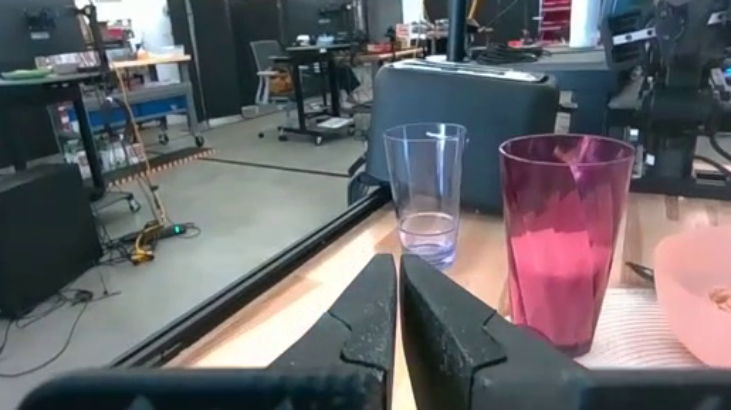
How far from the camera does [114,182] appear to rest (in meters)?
3.502

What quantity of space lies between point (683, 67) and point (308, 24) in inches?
168.86

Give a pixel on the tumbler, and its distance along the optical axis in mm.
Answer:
[564,239], 314 mm

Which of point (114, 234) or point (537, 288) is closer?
point (537, 288)

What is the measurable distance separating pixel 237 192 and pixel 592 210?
3.327m

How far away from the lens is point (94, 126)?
344.8 centimetres

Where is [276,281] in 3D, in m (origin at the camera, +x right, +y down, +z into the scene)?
(-0.096, 0.082, 0.494)

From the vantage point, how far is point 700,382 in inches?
1.41

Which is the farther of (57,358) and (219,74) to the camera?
(219,74)

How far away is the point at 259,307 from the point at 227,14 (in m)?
5.228

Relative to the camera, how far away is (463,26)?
118.7 centimetres

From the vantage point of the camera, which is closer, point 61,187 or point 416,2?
point 61,187

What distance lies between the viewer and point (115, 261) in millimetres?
2493

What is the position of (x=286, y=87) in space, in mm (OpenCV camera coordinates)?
(-829, -1224, 4728)

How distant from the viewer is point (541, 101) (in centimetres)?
54.4

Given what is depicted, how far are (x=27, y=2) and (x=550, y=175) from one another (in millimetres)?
3266

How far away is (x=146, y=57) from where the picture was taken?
4032 mm

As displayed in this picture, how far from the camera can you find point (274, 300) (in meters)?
0.464
